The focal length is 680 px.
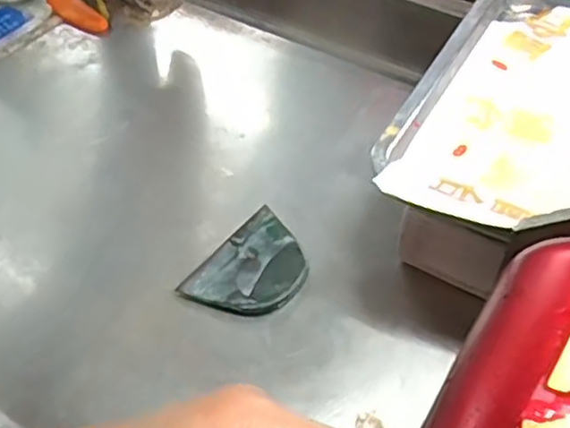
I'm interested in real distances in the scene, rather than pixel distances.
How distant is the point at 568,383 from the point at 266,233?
0.25 meters

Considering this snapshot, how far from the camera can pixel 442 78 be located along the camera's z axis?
18.14 inches

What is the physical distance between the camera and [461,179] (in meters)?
0.41

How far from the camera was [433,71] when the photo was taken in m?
0.46

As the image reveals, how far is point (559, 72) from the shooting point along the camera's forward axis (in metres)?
0.48

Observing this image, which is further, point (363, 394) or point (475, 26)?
point (475, 26)

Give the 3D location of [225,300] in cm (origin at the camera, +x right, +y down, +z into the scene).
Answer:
(-3.5, 5.2, 40.8)

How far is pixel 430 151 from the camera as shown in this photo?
0.42 meters

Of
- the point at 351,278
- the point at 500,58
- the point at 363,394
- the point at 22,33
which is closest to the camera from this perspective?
the point at 363,394

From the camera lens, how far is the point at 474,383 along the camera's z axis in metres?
0.25

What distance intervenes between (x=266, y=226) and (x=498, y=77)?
7.51 inches

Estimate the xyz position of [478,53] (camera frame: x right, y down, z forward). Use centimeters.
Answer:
(13.7, -11.3, 48.9)

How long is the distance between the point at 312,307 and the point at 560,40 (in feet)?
0.90

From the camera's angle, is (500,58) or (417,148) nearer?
(417,148)

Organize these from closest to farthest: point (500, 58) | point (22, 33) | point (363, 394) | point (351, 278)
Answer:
point (363, 394) < point (351, 278) < point (500, 58) < point (22, 33)

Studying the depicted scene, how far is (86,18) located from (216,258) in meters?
0.32

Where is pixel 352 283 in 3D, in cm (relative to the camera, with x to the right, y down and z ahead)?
(4.1, 4.3, 42.2)

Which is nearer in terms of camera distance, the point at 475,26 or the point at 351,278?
the point at 351,278

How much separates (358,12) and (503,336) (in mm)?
399

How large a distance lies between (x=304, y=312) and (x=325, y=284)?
2.3 cm

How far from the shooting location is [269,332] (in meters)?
0.41

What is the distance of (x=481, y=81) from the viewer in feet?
1.54

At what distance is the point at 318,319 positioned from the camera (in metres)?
0.41
